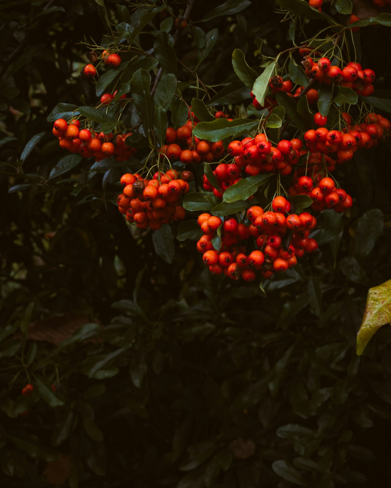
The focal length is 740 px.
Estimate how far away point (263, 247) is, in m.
0.348
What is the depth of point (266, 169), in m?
0.335
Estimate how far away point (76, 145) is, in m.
0.391
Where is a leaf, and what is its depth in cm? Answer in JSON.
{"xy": [143, 97], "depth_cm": 37.0}
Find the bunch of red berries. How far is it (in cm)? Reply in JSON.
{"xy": [260, 240], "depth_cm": 34.6}
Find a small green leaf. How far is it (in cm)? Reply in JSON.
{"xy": [223, 128], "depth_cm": 33.9}
